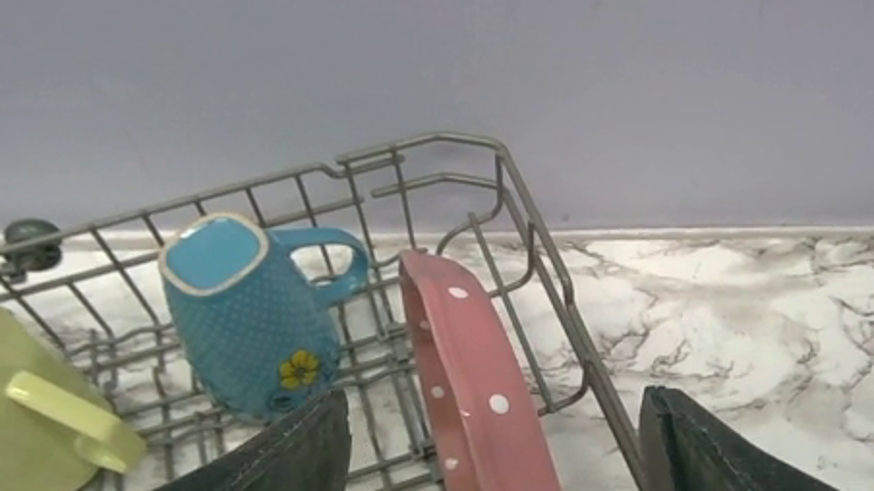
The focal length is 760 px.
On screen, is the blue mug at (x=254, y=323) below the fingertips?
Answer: no
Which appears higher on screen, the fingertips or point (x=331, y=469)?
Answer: the fingertips
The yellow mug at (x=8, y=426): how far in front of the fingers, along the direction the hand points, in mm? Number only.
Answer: 111
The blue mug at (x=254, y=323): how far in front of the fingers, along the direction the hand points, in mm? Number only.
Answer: 161
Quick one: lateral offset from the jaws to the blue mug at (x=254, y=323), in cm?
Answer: left by 13.2
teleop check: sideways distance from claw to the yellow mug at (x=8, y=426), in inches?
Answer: left by 9.6
